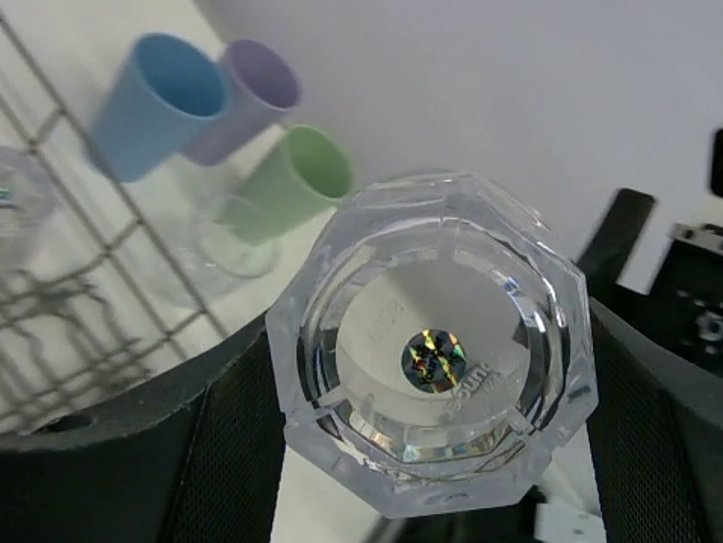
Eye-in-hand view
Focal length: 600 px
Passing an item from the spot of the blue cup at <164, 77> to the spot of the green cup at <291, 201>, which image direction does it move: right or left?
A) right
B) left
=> A) right
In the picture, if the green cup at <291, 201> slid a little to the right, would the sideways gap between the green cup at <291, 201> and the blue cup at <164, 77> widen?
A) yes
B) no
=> A) yes
